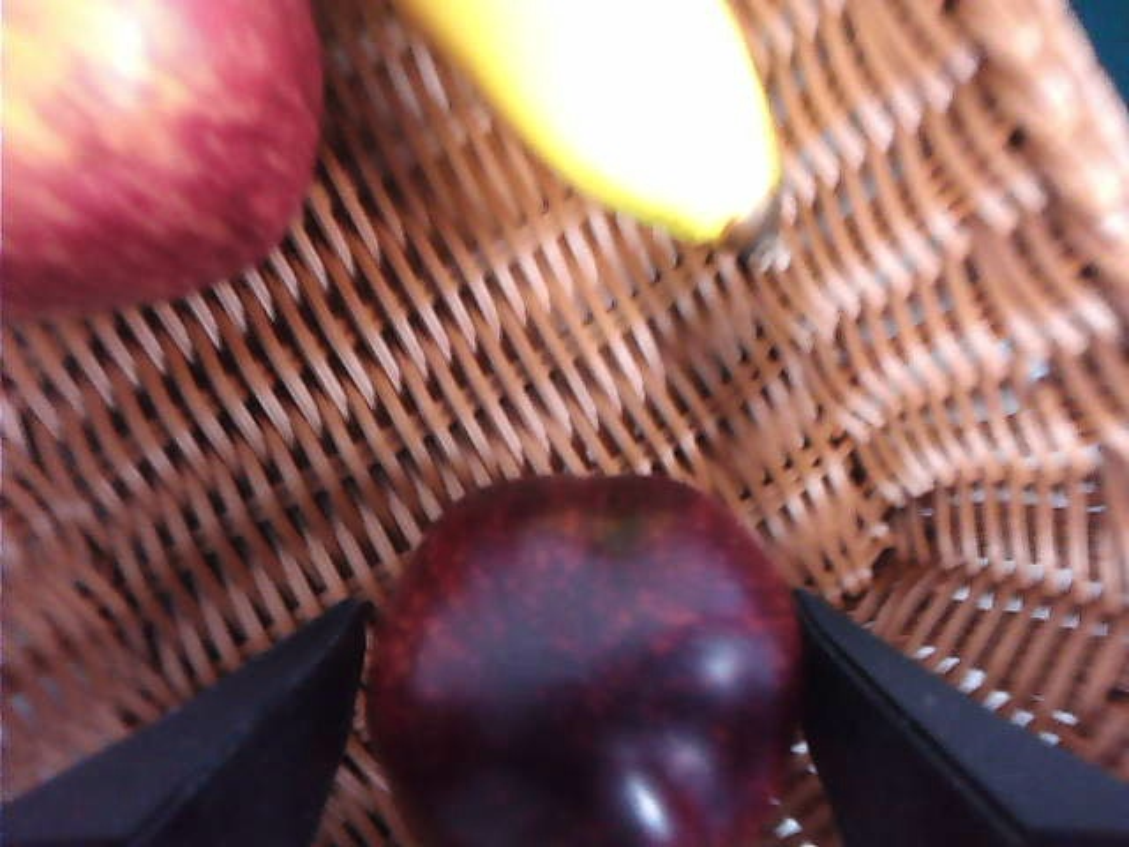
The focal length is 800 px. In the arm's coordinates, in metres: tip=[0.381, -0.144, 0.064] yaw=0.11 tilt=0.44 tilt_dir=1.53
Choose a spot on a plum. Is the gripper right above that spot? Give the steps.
Plum: pixel (583, 671)
Where the gripper would land: (584, 617)
Offset right in the image ~ -0.003 m
Offset up in the image ~ -0.001 m
Image right, in the arm's axes = (cos(yaw), sin(yaw)) = (cos(0.11), sin(0.11)) = (0.994, 0.110)
Image up, in the arm's axes = (-sin(yaw), cos(yaw)) = (-0.110, 0.994)
Move = offset right * image right + offset up * image up = -0.003 * (0.994, 0.110) + (-0.001) * (-0.110, 0.994) = (-0.003, -0.001) m
New position = tip + move = (0.381, -0.144) + (-0.003, -0.001) = (0.378, -0.145) m
Distance to move = sqrt((-0.003)**2 + (-0.001)**2) = 0.003 m
Lined up (within 0.02 m)? 0.003 < 0.02, so yes
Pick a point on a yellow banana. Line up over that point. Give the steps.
Yellow banana: pixel (618, 97)
Where the gripper would land: (584, 617)
Offset right in the image ~ 0.003 m
Offset up in the image ~ 0.074 m
Image right, in the arm's axes = (cos(yaw), sin(yaw)) = (cos(0.11), sin(0.11)) = (0.994, 0.110)
Image up, in the arm's axes = (-sin(yaw), cos(yaw)) = (-0.110, 0.994)
Move = offset right * image right + offset up * image up = 0.003 * (0.994, 0.110) + 0.074 * (-0.110, 0.994) = (-0.005, 0.074) m
New position = tip + move = (0.381, -0.144) + (-0.005, 0.074) = (0.376, -0.070) m
Distance to move = sqrt((-0.005)**2 + 0.074**2) = 0.074 m
Lined up already (within 0.02 m)? 0.074 >= 0.02, so no
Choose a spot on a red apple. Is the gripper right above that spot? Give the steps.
Red apple: pixel (143, 143)
Where the gripper would land: (584, 617)
Offset right in the image ~ -0.051 m
Offset up in the image ~ 0.057 m
Image right, in the arm's axes = (cos(yaw), sin(yaw)) = (cos(0.11), sin(0.11)) = (0.994, 0.110)
Image up, in the arm's axes = (-sin(yaw), cos(yaw)) = (-0.110, 0.994)
Move = offset right * image right + offset up * image up = -0.051 * (0.994, 0.110) + 0.057 * (-0.110, 0.994) = (-0.057, 0.051) m
New position = tip + move = (0.381, -0.144) + (-0.057, 0.051) = (0.324, -0.093) m
Distance to move = sqrt((-0.057)**2 + 0.051**2) = 0.076 m
Lined up (within 0.02 m)? 0.076 >= 0.02, so no
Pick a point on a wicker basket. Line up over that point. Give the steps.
Wicker basket: pixel (531, 371)
Where the gripper would land: (584, 617)
Offset right in the image ~ -0.008 m
Offset up in the image ~ 0.042 m
Image right, in the arm's axes = (cos(yaw), sin(yaw)) = (cos(0.11), sin(0.11)) = (0.994, 0.110)
Image up, in the arm's axes = (-sin(yaw), cos(yaw)) = (-0.110, 0.994)
Move = offset right * image right + offset up * image up = -0.008 * (0.994, 0.110) + 0.042 * (-0.110, 0.994) = (-0.013, 0.041) m
New position = tip + move = (0.381, -0.144) + (-0.013, 0.041) = (0.368, -0.103) m
Distance to move = sqrt((-0.013)**2 + 0.041**2) = 0.043 m
Lined up already (within 0.02 m)? 0.043 >= 0.02, so no
